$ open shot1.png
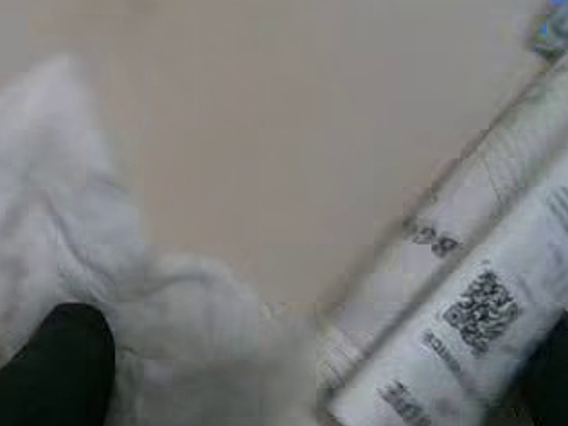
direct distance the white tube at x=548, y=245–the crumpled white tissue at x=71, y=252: 2.4 inches
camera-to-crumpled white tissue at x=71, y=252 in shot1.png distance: 3.9 inches
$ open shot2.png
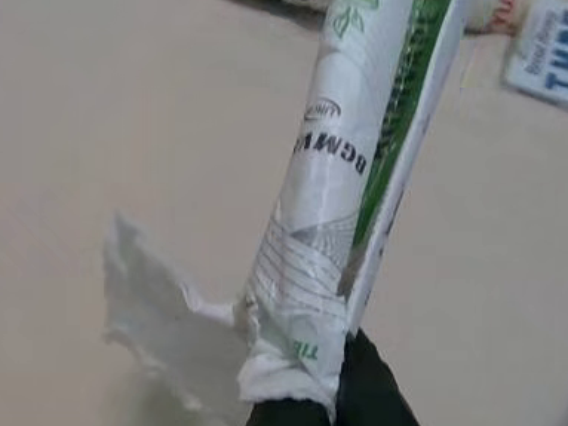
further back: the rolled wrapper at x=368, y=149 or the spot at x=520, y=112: the spot at x=520, y=112
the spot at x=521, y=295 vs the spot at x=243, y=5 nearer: the spot at x=521, y=295
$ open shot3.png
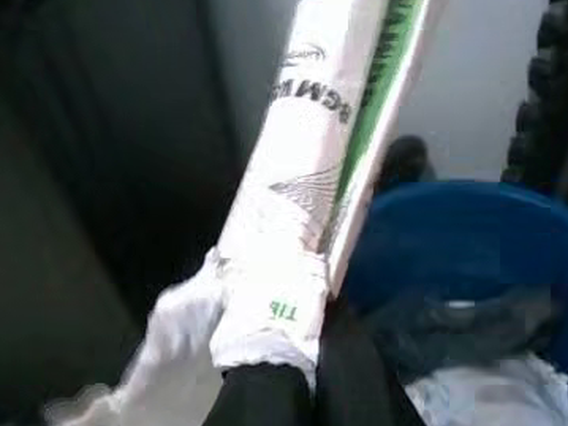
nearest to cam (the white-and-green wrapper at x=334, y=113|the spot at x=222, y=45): the white-and-green wrapper at x=334, y=113
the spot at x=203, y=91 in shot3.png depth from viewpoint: 33.3 inches
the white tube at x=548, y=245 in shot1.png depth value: 3.5 inches
